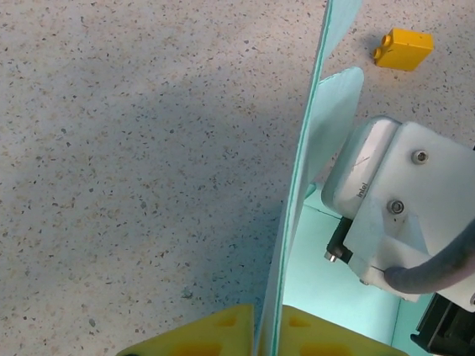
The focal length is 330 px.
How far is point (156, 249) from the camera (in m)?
0.23
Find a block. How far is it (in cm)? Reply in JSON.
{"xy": [403, 49], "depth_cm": 28.5}
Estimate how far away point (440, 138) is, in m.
0.12
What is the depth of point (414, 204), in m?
0.12
